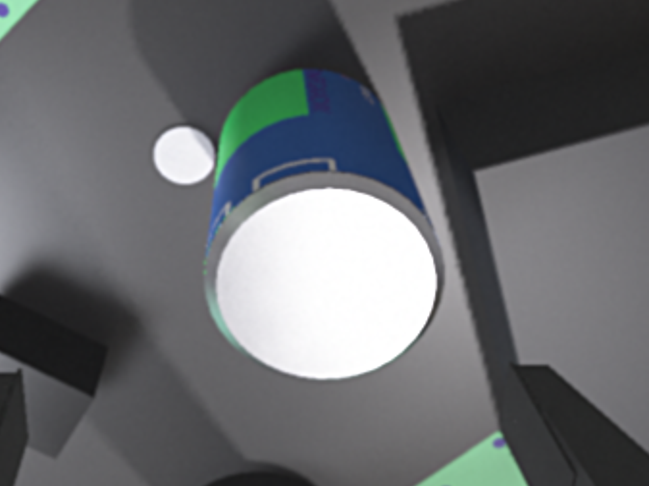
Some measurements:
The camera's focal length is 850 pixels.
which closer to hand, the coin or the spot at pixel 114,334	the coin
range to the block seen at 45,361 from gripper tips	0.225 metres
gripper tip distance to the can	0.089 metres
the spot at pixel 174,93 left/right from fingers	left 0.026 metres
